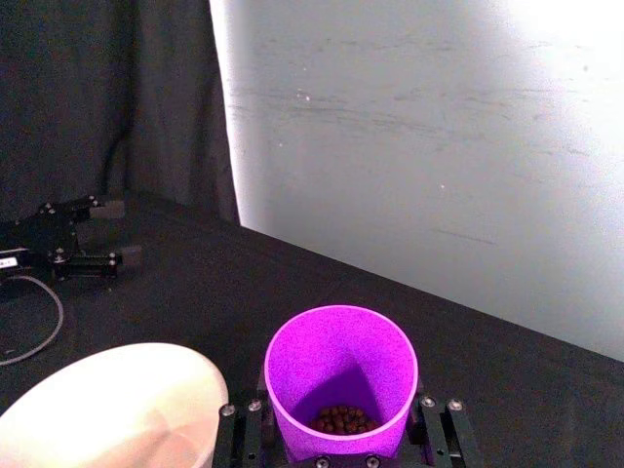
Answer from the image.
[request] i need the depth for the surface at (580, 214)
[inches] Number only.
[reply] 23.8
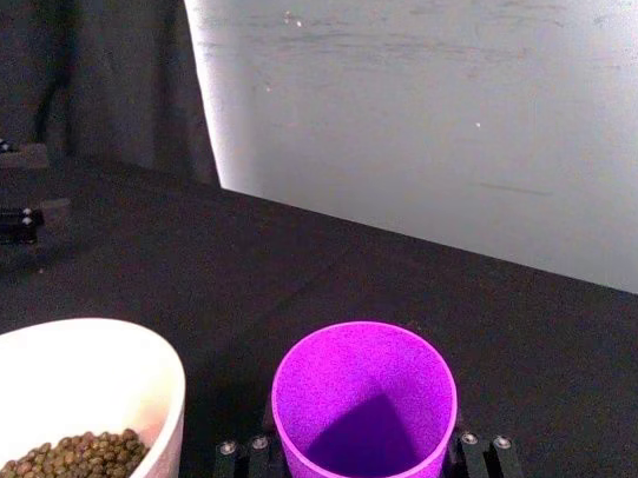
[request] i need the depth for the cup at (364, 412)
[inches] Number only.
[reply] 6.6
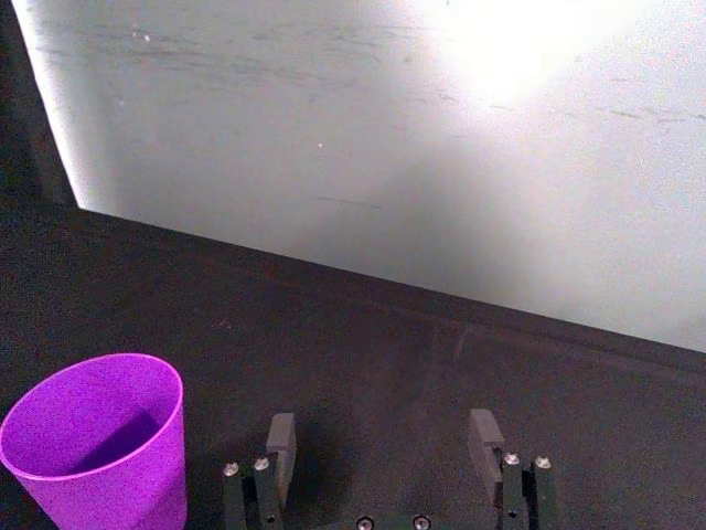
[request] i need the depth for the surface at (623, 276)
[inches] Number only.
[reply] 25.4
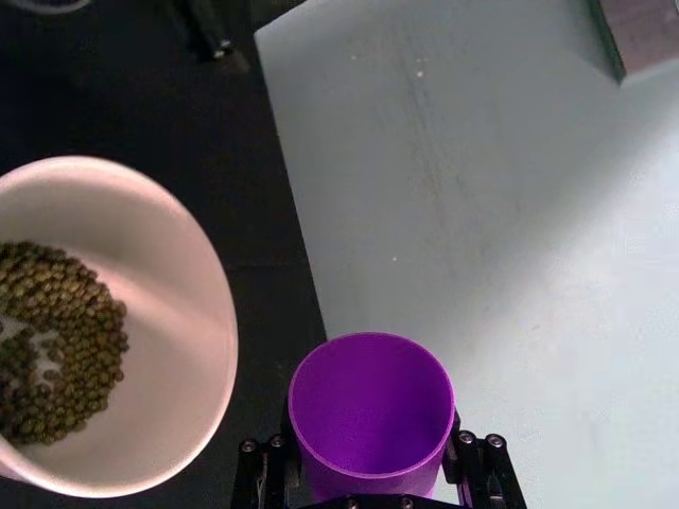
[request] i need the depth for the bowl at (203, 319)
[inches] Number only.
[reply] 9.1
